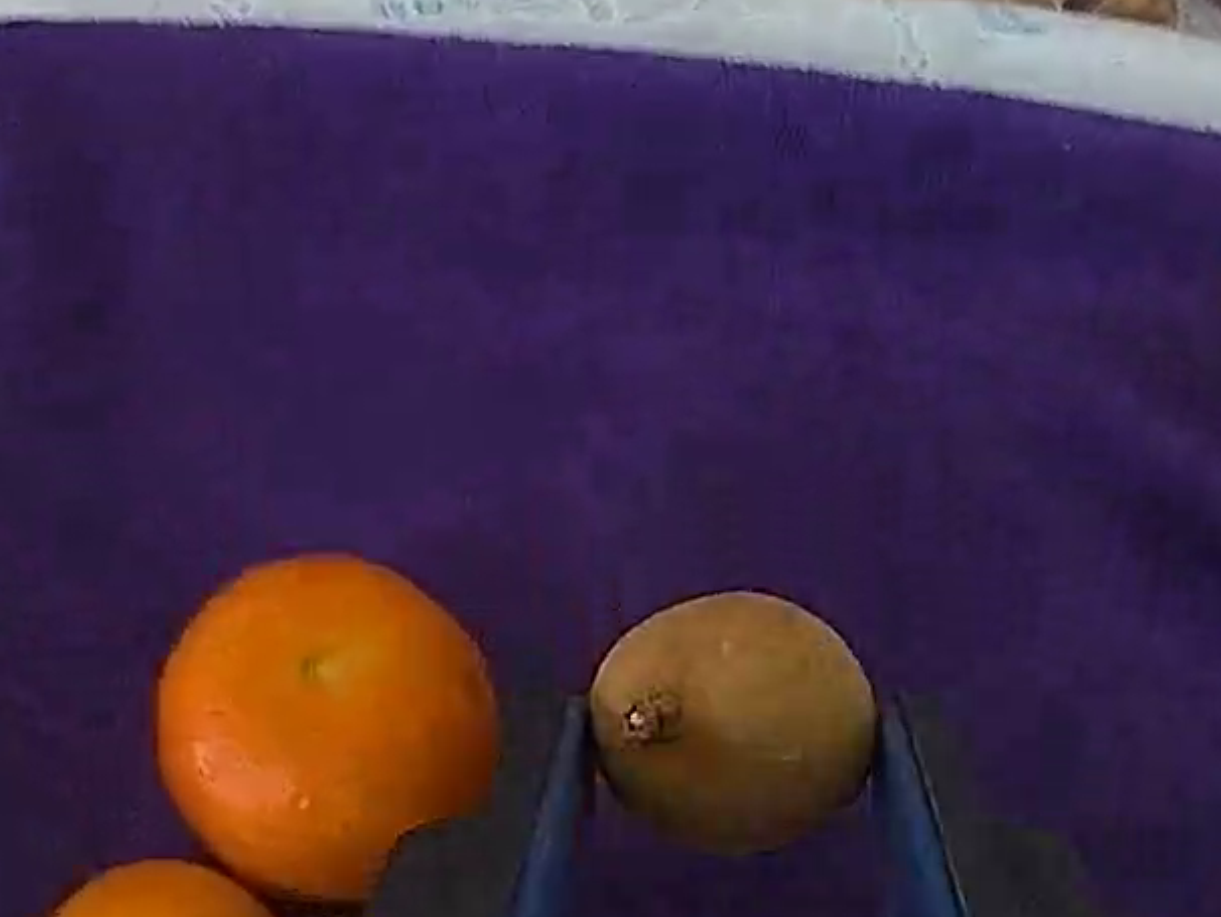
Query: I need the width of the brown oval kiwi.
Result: about 2.5 centimeters
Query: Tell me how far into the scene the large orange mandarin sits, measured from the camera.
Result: about 12.2 centimeters
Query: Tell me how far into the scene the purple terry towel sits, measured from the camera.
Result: about 20.2 centimeters
